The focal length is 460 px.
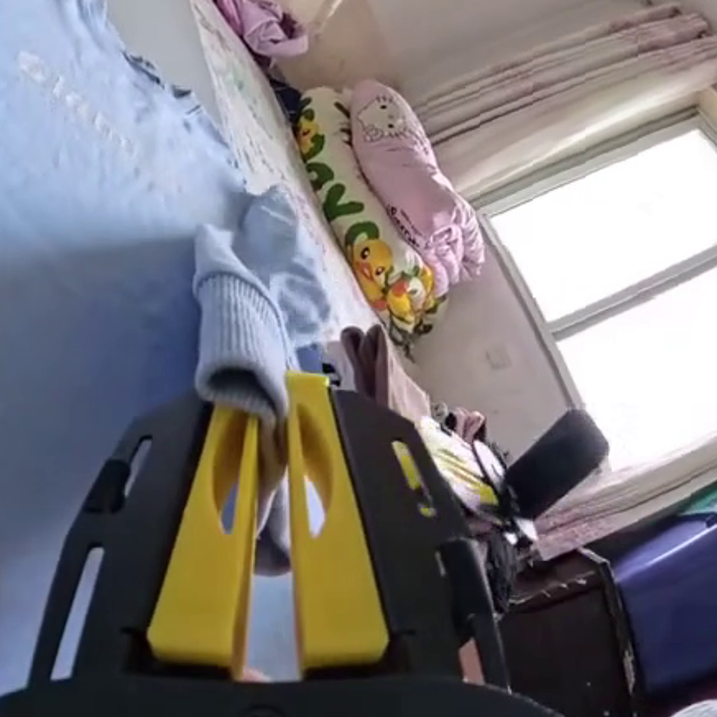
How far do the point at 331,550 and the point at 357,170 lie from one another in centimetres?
165.5

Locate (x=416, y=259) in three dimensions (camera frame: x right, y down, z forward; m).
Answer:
(0.193, -0.319, 1.476)

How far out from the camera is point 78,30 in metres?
0.328

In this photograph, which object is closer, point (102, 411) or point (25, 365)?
point (25, 365)

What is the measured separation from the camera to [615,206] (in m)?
2.116

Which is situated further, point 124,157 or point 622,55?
point 622,55

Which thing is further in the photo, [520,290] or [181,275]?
[520,290]

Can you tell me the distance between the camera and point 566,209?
87.28 inches

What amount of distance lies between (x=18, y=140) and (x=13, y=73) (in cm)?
7.1

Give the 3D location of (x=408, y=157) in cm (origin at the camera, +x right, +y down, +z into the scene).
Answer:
(19.1, -69.6, 152.8)

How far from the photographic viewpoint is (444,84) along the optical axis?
2216mm

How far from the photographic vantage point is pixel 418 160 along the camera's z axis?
1527 mm

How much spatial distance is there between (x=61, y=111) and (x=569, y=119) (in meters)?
2.329

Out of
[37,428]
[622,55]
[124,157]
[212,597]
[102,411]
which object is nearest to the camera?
[212,597]

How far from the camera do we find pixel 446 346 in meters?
1.969

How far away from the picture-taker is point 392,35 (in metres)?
2.141

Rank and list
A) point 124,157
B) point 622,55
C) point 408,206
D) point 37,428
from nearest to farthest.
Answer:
point 37,428 < point 124,157 < point 408,206 < point 622,55

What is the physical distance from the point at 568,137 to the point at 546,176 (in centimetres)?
25.0

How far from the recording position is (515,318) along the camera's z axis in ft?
6.398

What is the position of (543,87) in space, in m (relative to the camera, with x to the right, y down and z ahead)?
(0.977, -1.337, 2.028)

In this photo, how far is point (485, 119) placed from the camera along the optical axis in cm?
212.2

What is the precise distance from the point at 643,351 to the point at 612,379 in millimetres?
201

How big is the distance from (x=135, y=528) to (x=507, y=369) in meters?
1.924
